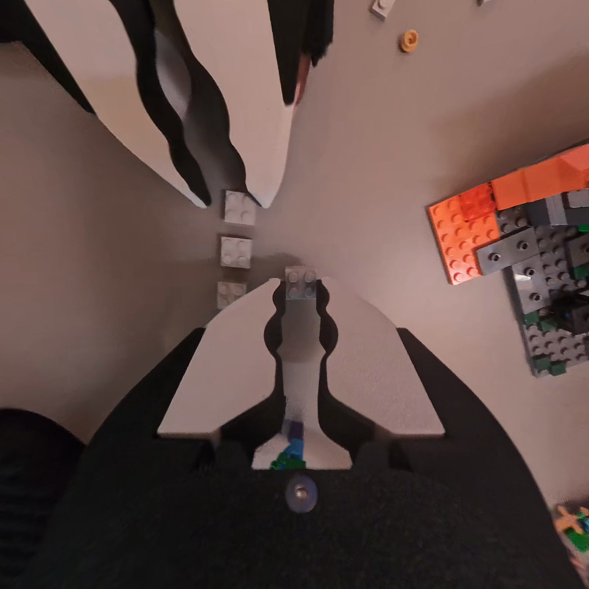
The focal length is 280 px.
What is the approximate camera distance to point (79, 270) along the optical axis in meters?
0.168

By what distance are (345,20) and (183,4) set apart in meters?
0.097

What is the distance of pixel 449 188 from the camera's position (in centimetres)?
15.3

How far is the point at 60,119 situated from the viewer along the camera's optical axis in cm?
15.0

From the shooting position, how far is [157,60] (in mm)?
142

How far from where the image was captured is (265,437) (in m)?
0.076

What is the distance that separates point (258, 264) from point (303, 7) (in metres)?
0.110

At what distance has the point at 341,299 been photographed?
110 millimetres

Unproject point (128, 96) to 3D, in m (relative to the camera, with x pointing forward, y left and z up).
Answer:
(0.101, 0.059, 0.070)

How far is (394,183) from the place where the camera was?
0.153 meters

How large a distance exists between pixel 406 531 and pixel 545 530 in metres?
0.026

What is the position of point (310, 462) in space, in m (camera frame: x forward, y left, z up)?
(0.194, -0.012, -0.120)

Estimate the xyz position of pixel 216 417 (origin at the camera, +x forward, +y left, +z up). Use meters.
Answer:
(0.066, 0.019, -0.030)

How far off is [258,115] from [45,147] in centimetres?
13.2

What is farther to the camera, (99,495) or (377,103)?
(377,103)

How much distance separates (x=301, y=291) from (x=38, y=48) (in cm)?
12.5

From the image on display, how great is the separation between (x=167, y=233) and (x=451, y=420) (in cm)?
16.1

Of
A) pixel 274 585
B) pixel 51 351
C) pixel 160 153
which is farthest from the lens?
pixel 51 351

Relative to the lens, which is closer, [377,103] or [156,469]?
[156,469]

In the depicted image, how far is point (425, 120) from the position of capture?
14.6 cm

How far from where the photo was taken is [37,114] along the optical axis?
0.150m

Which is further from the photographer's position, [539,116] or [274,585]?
[539,116]

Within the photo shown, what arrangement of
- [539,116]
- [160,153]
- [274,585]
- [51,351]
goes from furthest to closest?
[51,351] → [539,116] → [160,153] → [274,585]
